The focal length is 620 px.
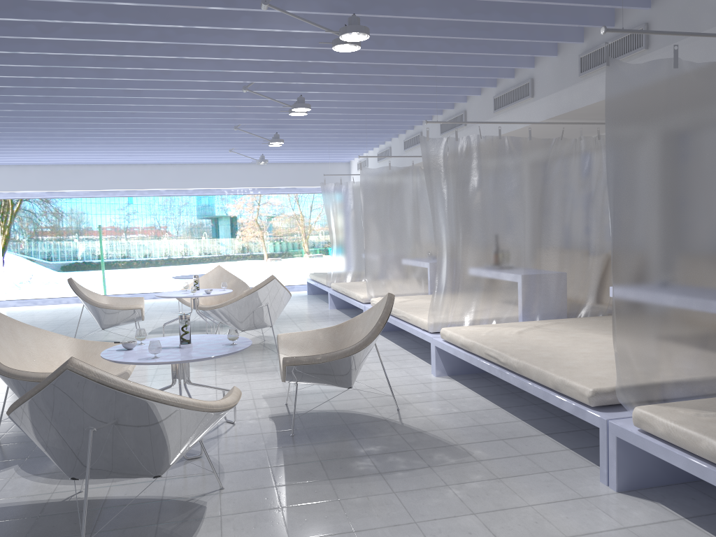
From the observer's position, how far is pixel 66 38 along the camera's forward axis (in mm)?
3996

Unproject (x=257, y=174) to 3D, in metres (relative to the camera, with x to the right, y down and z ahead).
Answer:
(-1.87, -1.76, 11.58)

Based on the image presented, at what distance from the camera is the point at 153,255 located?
12929mm

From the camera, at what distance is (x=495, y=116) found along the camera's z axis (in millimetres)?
5878

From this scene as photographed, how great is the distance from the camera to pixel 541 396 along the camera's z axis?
10.7 feet

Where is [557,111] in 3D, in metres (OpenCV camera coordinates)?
(1.56, -1.22, 4.84)

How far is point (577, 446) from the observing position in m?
3.23

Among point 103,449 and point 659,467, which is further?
point 659,467

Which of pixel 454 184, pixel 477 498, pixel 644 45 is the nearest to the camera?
pixel 477 498

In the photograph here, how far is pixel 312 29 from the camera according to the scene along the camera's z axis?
4.01m

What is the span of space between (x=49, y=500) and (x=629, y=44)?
415 centimetres

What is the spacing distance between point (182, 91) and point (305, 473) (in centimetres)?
414

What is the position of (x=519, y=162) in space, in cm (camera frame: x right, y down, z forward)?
(128, -84, 491)

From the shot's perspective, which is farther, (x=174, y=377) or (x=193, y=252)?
(x=193, y=252)

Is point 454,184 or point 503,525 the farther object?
point 454,184

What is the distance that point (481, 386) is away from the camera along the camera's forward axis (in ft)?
14.8

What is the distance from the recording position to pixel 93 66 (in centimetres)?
469

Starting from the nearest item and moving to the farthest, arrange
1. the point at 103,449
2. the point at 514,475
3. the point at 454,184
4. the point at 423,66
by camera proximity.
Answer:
1. the point at 103,449
2. the point at 514,475
3. the point at 454,184
4. the point at 423,66

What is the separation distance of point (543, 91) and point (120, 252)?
1011 cm

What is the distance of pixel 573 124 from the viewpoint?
5322 mm

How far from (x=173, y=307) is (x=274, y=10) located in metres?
7.22

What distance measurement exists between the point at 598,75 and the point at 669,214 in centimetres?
195

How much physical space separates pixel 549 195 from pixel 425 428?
2406mm
